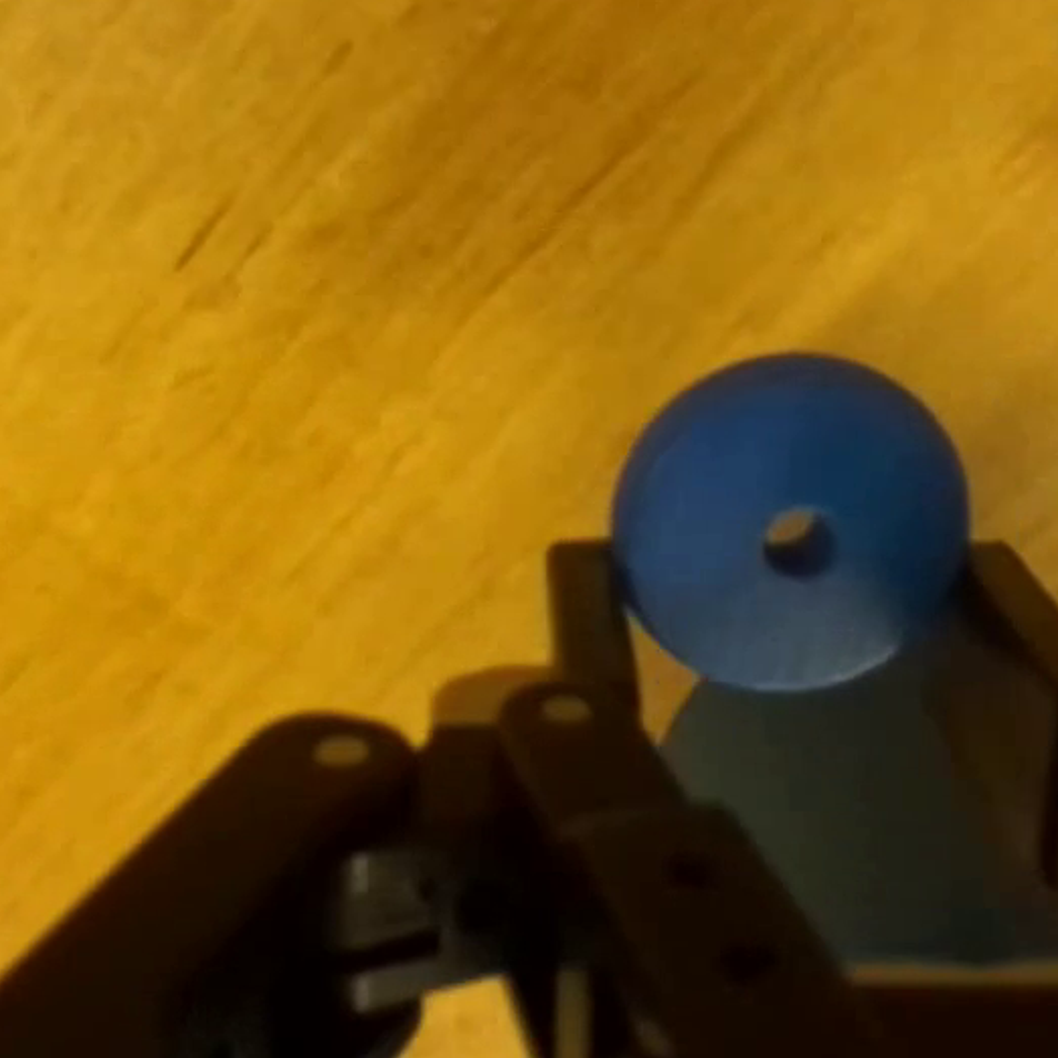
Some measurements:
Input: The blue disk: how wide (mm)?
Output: approx. 39mm
